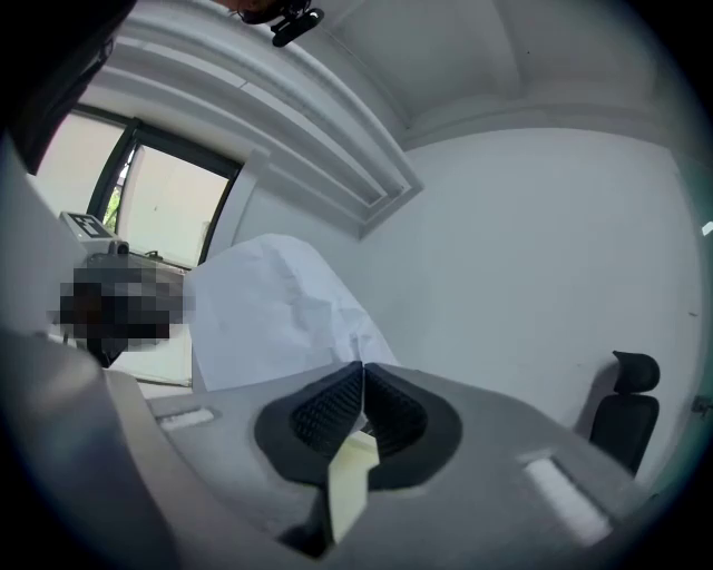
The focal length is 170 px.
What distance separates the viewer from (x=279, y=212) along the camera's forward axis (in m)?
0.952

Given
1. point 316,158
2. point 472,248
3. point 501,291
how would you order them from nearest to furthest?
point 501,291 → point 472,248 → point 316,158

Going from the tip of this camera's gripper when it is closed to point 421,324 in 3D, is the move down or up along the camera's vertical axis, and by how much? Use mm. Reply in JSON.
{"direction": "down", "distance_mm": 190}

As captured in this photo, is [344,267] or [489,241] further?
[344,267]

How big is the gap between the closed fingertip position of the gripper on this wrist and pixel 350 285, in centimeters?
125.7

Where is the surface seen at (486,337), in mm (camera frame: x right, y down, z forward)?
(603, 266, 668)

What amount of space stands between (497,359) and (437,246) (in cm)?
67.9

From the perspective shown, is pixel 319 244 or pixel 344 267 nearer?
pixel 319 244

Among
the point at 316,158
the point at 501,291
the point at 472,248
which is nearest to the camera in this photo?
the point at 501,291

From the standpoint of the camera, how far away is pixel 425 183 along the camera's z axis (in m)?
1.064

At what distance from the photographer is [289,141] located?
34.05 inches

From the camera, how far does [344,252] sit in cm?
132.1

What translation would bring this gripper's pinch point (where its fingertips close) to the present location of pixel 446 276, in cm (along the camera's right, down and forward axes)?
(48.6, -8.3, 76.3)

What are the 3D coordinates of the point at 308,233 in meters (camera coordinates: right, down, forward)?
(-0.352, -0.335, 1.101)

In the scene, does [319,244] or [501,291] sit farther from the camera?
[319,244]

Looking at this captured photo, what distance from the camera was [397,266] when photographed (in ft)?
3.614

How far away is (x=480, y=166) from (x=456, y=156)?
21.5 centimetres

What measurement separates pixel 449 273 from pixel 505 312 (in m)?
0.347

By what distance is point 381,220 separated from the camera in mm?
1274

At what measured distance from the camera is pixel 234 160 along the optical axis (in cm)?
83.1

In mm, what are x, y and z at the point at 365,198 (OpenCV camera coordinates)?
(56, -712, 1349)

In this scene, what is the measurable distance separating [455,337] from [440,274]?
13.89 inches

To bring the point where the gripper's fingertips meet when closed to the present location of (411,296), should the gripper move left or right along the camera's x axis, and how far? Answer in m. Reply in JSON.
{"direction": "right", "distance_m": 0.323}

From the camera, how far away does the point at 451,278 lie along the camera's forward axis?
0.847m

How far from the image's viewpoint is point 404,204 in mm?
1154

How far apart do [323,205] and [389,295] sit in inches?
31.13

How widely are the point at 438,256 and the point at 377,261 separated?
0.451 meters
